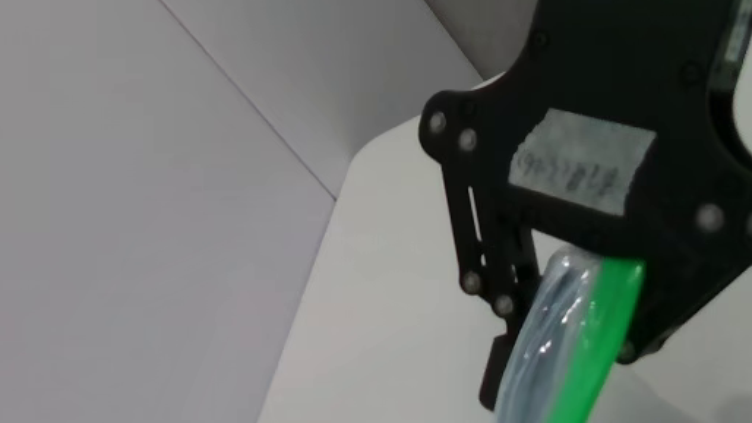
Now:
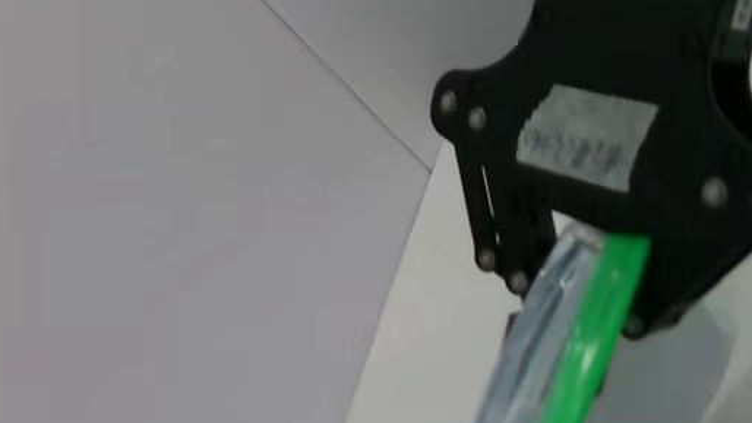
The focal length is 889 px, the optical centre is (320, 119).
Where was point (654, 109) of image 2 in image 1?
[651, 135]
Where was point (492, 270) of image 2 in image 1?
[476, 293]
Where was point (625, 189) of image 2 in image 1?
[620, 213]
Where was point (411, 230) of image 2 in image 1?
[315, 257]
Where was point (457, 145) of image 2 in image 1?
[444, 166]
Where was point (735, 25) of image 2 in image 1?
[728, 57]
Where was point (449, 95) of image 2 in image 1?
[439, 116]
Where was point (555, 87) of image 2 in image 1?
[550, 110]
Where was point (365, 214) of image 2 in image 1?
[270, 239]
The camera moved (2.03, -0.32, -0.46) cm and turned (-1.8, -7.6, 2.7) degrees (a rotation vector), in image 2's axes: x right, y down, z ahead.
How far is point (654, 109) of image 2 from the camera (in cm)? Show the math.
In image 1: (651, 135)
Lens distortion: small
With the camera's turn undone = (651, 135) rotated by (1.8, 7.6, -2.7) degrees = (793, 88)
Parallax in x = 793 - 654 = 139 px
Pixels from centre = 793 - 320 = 473 px
Depth = (focal length · move right - pixels from centre · move ahead) / parallax = (889 · 2.03 - 473 · (-0.46)) / 139 = (1804.67 - (-217.58)) / 139 = 2022.25 / 139 = 14.5 cm
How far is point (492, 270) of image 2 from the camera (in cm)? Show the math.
In image 1: (476, 293)
Lens distortion: small
With the camera's turn undone = (476, 293) rotated by (1.8, 7.6, -2.7) degrees = (608, 259)
Parallax in x = 608 - 492 = 116 px
Pixels from centre = 608 - 320 = 288 px
Depth = (focal length · move right - pixels from centre · move ahead) / parallax = (889 · 2.03 - 288 · (-0.46)) / 116 = (1804.67 - (-132.48)) / 116 = 1937.15 / 116 = 16.7 cm
